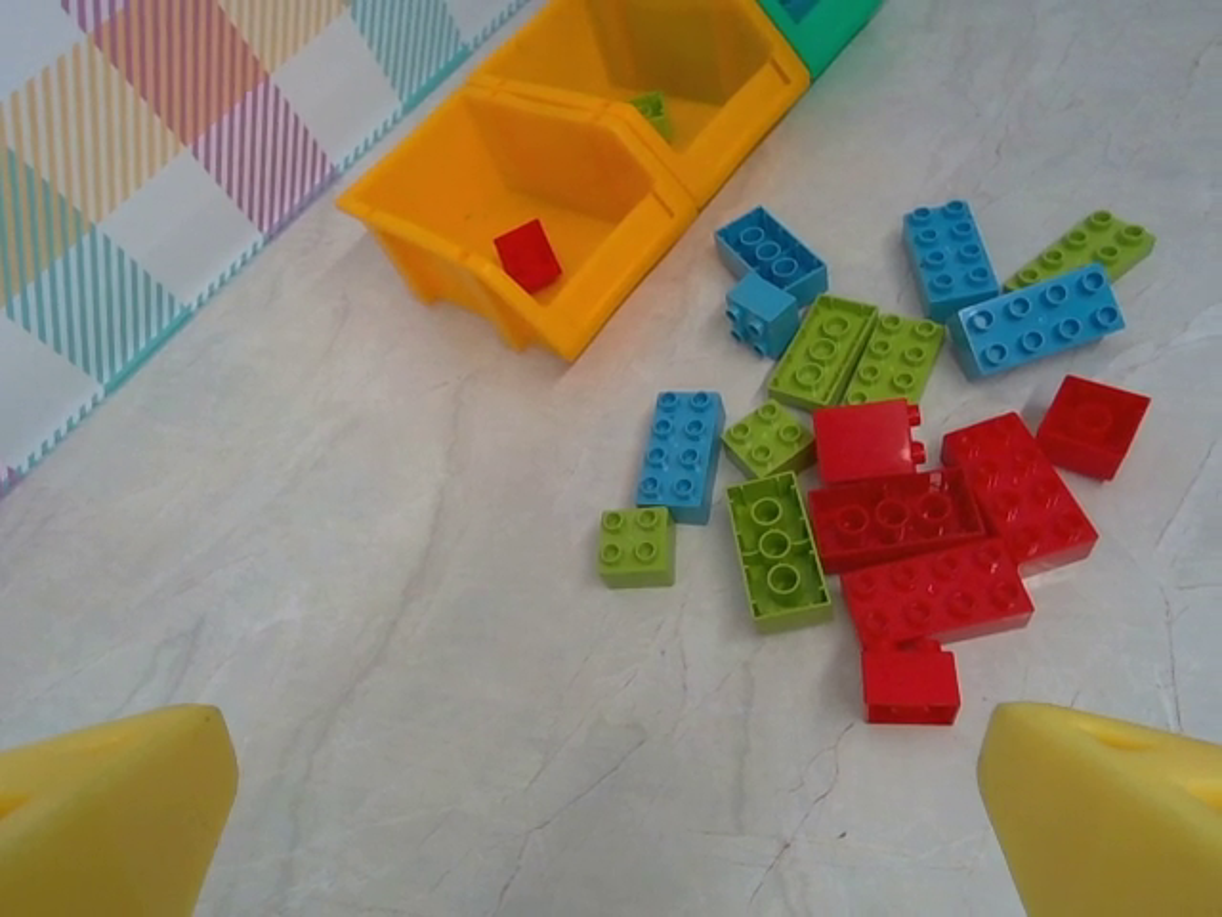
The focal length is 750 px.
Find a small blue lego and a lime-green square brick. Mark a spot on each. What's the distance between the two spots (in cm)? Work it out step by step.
Small blue lego: at (690, 419), depth ~ 36.0 cm
Lime-green square brick: at (634, 535), depth ~ 34.1 cm
Gap in the image plane ~ 6.0 cm
Depth gap = 36.0 - 34.1 = 1.9 cm
Straight-line distance = sqrt(gap in the image plane**2 + depth gap**2) = sqrt(6.0**2 + 1.9**2) = 6.3 cm
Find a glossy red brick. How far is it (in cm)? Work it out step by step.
Position in the image: (1089, 430)
Opposite edges: (1071, 469), (1106, 386)
Apparent size = sqrt((1106 - 1071)**2 + (469 - 386)**2) = 90 px
Real size ~ 3.6 cm
Depth = focal length * real size / apparent size = 750 * 3.6 / 90 = 30.0 cm
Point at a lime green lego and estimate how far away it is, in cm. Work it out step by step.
Position in the image: (783, 572)
Opposite edges: (760, 481), (796, 627)
Apparent size = sqrt((796 - 760)**2 + (627 - 481)**2) = 150 px
Real size ~ 6.8 cm
Depth = focal length * real size / apparent size = 750 * 6.8 / 150 = 34.0 cm
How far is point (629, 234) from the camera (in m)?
0.413
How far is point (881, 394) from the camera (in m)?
0.350
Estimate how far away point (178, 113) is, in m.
0.550
